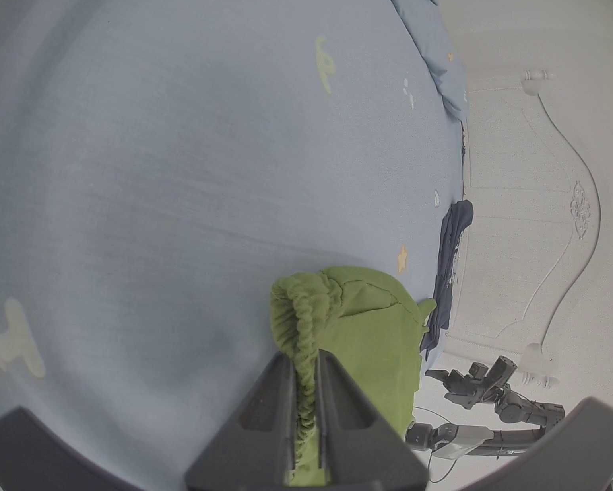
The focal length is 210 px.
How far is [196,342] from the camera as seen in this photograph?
0.262 ft

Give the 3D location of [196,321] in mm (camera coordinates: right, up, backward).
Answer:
(-48, -33, -80)

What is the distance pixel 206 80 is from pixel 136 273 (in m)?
0.084

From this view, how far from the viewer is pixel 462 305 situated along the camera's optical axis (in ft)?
2.435

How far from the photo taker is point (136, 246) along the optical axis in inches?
2.40

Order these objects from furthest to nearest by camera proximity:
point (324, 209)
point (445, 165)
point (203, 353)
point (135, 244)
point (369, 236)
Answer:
1. point (445, 165)
2. point (369, 236)
3. point (324, 209)
4. point (203, 353)
5. point (135, 244)

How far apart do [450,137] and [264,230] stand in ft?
2.449

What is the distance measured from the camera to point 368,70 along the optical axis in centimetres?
15.9

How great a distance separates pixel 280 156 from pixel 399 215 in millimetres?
175

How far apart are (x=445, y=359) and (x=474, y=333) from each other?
0.579 ft

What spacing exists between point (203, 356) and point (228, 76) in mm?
130

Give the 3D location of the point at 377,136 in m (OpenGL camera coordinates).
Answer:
(0.067, 0.103, -0.175)

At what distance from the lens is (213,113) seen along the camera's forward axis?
74 millimetres

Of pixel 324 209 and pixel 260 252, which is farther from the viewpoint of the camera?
pixel 324 209

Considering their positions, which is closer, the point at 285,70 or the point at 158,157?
the point at 158,157

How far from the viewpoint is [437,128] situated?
1.266 feet

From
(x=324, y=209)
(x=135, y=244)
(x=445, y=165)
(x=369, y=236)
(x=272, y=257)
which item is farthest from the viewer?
(x=445, y=165)

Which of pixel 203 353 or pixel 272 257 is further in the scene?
pixel 272 257

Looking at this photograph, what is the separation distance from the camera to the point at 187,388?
0.252 ft

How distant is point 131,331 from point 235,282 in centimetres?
4.9

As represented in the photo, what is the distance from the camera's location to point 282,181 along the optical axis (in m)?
0.105

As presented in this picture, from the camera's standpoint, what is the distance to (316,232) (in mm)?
128

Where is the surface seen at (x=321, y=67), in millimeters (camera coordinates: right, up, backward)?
(10, 122, -115)
